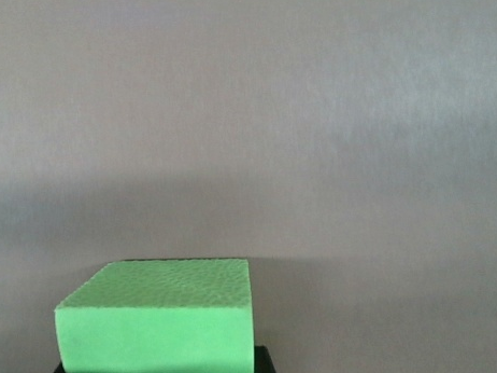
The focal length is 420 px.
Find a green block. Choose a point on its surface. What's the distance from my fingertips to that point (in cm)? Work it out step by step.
Where the fingertips would meet: pixel (168, 362), depth ≈ 16.4 cm
Green block: pixel (156, 333), depth ≈ 12.4 cm
Ahead = object depth − fingertip depth = 12.4 − 16.4 = -4.0 cm
Right of the fingertips ≈ -0.1 cm
Down from the fingertips ≈ -2.3 cm
Straight-line distance = √(ahead² + right² + down²) = √((-4.0)² + (-0.1)² + (-2.3)²) = 4.6 cm
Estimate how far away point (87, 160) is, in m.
0.178
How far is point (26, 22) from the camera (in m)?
0.173
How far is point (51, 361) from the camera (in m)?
0.192
